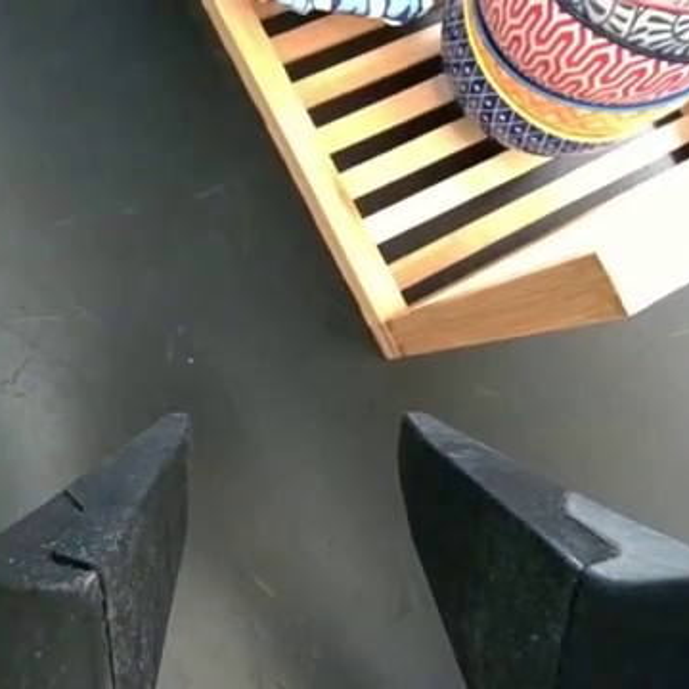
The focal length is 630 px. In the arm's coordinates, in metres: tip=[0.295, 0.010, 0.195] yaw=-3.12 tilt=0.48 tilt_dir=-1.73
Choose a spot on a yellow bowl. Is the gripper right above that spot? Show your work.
Yellow bowl: pixel (584, 125)
Spot straight below the gripper: (236, 428)
Error right in the image ≈ 0.137 m
Error up in the image ≈ 0.125 m
Image right, in the arm's axes = (cos(yaw), sin(yaw)) = (cos(-3.12), sin(-3.12)) = (-1.000, -0.022)
Image up, in the arm's axes = (-sin(yaw), cos(yaw)) = (0.022, -1.000)
Move = error right × image right + error up × image up = 0.137 × (-1.000, -0.022) + 0.125 × (0.022, -1.000) = (-0.134, -0.128) m
Target = tip + move = (0.295, 0.010) + (-0.134, -0.128) = (0.161, -0.118) m
Length of the move = √((-0.134)² + (-0.128)²) = 0.185 m
Lined up (within 0.02 m)? 0.185 ≥ 0.02, so no
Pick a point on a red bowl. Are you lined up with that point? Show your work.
Red bowl: pixel (580, 66)
Spot straight below the gripper: (236, 428)
Error right in the image ≈ 0.120 m
Error up in the image ≈ 0.135 m
Image right, in the arm's axes = (cos(yaw), sin(yaw)) = (cos(-3.12), sin(-3.12)) = (-1.000, -0.022)
Image up, in the arm's axes = (-sin(yaw), cos(yaw)) = (0.022, -1.000)
Move = error right × image right + error up × image up = 0.120 × (-1.000, -0.022) + 0.135 × (0.022, -1.000) = (-0.117, -0.138) m
Target = tip + move = (0.295, 0.010) + (-0.117, -0.138) = (0.178, -0.128) m
Length of the move = √((-0.117)² + (-0.138)²) = 0.181 m
Lined up (within 0.02 m)? 0.181 ≥ 0.02, so no
